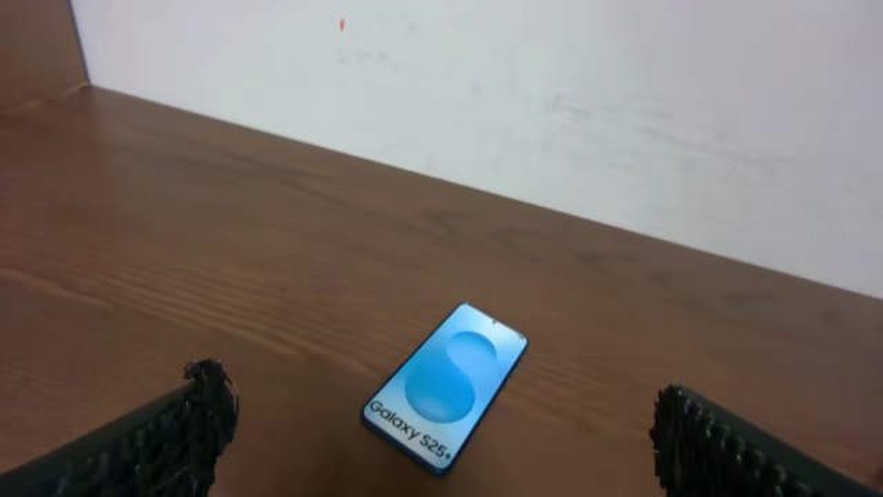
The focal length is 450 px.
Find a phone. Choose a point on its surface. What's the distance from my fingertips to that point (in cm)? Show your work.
Where the fingertips would meet: pixel (440, 407), depth: about 9.5 cm
Phone: pixel (424, 412), depth: about 32.7 cm
Ahead = object depth - fingertip depth = 32.7 - 9.5 = 23.2 cm
Right of the fingertips: about -1.4 cm
Down from the fingertips: about 8.5 cm
Distance = sqrt(ahead^2 + right^2 + down^2) = sqrt(23.2^2 + (-1.4)^2 + 8.5^2) = 24.7 cm
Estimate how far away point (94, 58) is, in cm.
59.2
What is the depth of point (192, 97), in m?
0.61
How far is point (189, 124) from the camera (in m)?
0.59
